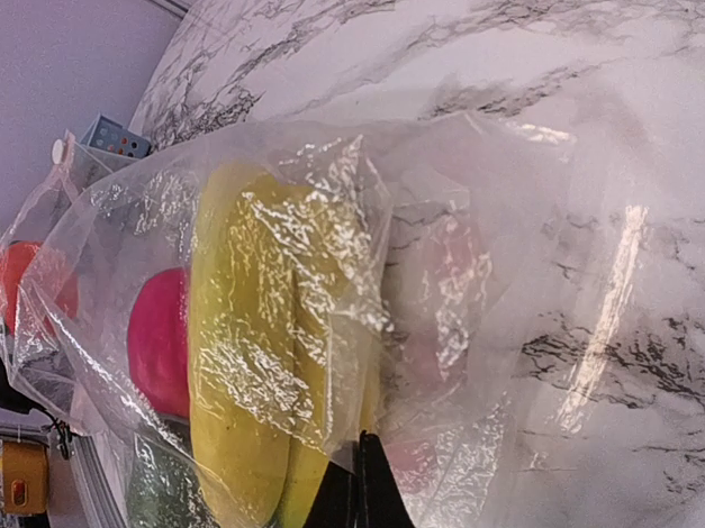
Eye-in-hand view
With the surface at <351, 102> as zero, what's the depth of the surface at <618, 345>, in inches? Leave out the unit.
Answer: -4.1
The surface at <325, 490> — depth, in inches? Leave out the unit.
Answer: 2.8
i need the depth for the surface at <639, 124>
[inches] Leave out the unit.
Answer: 4.0
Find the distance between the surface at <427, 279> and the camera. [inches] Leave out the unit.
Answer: 5.4
